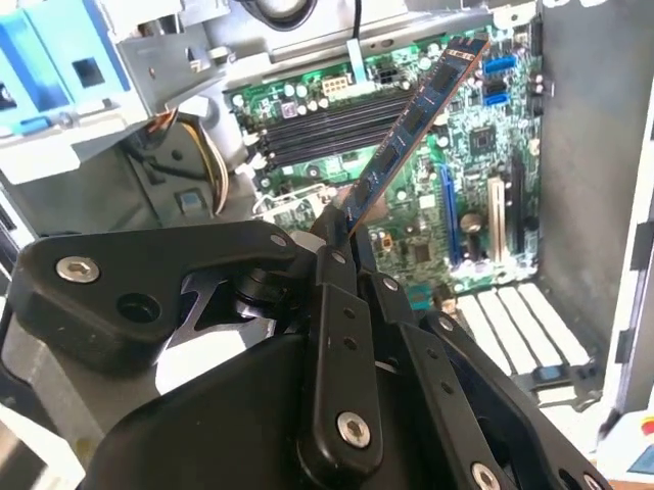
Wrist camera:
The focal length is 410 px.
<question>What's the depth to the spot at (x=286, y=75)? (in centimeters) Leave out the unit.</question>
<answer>32.3</answer>
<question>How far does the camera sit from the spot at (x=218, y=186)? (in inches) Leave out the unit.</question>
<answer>14.0</answer>
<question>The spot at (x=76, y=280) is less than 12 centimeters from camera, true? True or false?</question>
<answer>true</answer>
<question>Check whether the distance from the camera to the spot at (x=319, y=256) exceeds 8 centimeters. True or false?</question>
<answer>true</answer>
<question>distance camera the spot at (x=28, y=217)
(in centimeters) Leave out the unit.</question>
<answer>21.6</answer>
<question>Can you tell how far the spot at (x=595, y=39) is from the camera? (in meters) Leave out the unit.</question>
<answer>0.248</answer>
